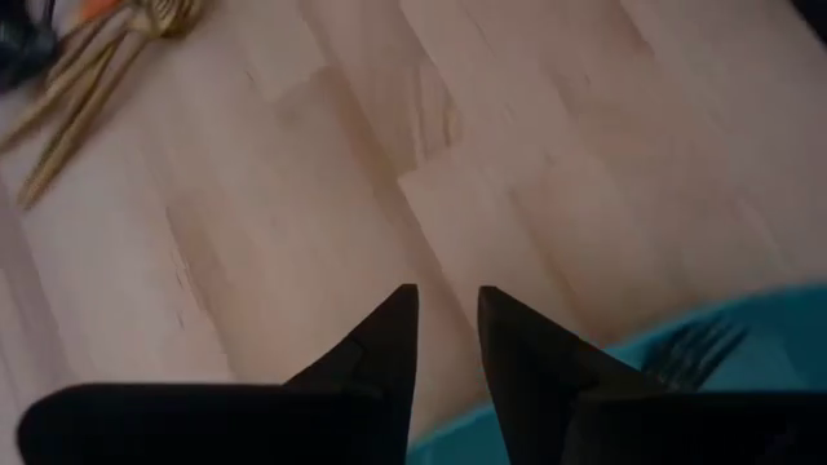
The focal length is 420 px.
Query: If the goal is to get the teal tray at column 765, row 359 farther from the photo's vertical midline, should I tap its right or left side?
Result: left
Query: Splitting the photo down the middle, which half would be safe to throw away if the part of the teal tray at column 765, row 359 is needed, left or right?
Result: left
